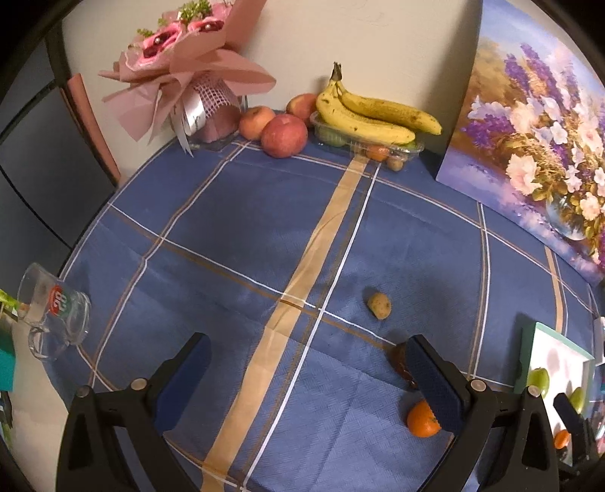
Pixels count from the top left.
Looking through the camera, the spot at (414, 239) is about 28 cm away.
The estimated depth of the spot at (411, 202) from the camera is 31 cm.
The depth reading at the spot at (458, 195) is 33 cm.
